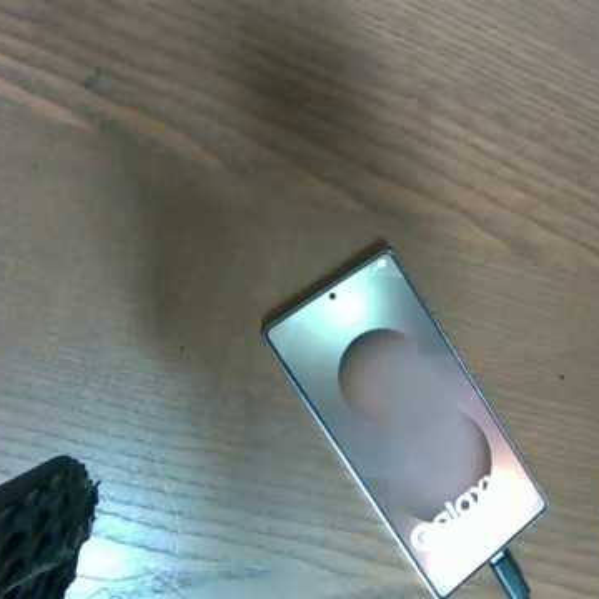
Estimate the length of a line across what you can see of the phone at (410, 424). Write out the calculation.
Actual size ≈ 16.0 cm
Edges: (323, 287), (493, 555)
Size in the image = sqrt((493 - 323)^2 + (555 - 287)^2) = 317 px
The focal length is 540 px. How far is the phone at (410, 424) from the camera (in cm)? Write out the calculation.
Distance from the camera = focal length * actual size / size in the image = 540 * 16.0 / 317 = 27.3 cm
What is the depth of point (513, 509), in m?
0.278
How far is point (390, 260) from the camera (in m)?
0.272
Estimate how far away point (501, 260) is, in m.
0.303
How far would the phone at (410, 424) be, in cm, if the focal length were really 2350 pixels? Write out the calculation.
Distance from the camera = focal length * actual size / size in the image = 2350 * 16.0 / 317 = 118.6 cm
